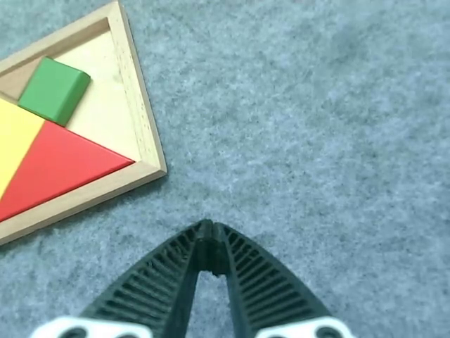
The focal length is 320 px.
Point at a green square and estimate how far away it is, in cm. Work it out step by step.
Position in the image: (53, 91)
Edge pixels: (41, 116), (67, 66)
Size in pixels = √((67 - 41)² + (116 - 66)²) = 56 px
Actual size ≈ 3.4 cm
Distance = focal length × actual size / size in pixels = 320 × 3.4 / 56 = 19.4 cm
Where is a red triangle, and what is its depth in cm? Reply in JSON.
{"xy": [63, 161], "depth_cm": 17.5}
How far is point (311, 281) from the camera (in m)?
0.137
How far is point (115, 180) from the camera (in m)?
0.164
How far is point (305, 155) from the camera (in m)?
0.152
